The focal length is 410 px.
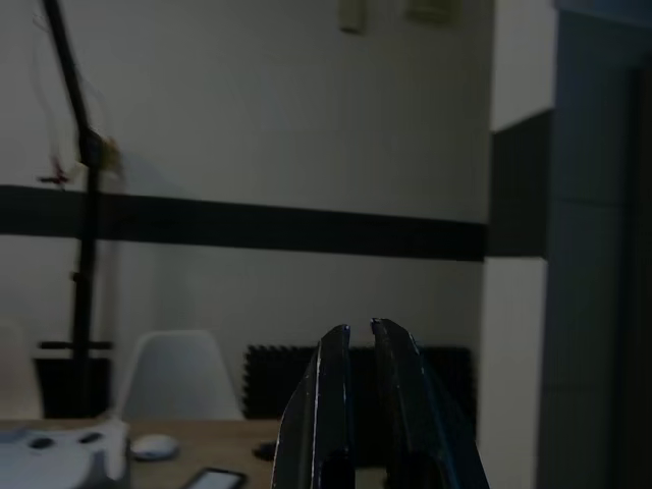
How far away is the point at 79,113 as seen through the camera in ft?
4.474

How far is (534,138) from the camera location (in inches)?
25.71

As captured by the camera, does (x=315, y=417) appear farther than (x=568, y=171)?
No

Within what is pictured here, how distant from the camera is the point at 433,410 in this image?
0.240 feet

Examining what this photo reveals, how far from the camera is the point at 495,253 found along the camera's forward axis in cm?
73.3

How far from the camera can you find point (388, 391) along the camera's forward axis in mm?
79

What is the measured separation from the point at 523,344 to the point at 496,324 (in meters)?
0.071

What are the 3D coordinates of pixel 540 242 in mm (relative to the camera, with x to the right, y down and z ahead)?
(332, 4, 632)

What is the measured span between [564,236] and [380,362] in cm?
64.9

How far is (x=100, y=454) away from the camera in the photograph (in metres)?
0.461

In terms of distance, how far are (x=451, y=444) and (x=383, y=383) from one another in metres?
0.019

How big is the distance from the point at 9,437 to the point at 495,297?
0.814 metres

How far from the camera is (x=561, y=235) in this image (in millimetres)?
629

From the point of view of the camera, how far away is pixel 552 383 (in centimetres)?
62.3

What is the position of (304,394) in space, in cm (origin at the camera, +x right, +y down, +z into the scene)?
(-0.5, 3.0, 8.0)

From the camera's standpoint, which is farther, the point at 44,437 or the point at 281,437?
the point at 44,437

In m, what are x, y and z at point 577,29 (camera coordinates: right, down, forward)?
(0.384, -0.326, 0.623)

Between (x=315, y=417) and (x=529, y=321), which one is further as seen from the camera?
(x=529, y=321)

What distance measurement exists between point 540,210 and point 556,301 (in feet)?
0.468

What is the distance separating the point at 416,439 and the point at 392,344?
0.98 inches

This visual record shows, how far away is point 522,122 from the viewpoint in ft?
2.234
